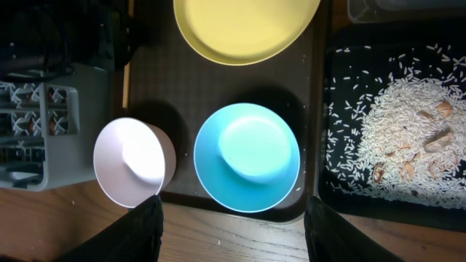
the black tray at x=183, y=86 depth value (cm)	33.0
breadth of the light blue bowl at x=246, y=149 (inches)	4.8
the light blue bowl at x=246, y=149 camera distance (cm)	29.9
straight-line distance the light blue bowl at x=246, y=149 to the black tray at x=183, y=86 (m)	0.125
